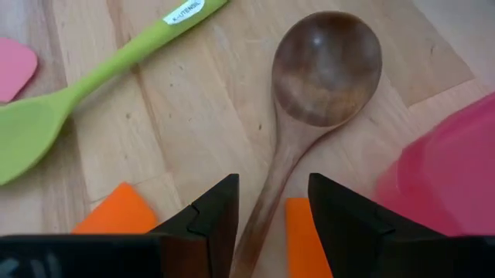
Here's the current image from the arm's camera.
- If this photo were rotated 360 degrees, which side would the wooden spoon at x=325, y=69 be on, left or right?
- right
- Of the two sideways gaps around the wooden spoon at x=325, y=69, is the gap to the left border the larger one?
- yes
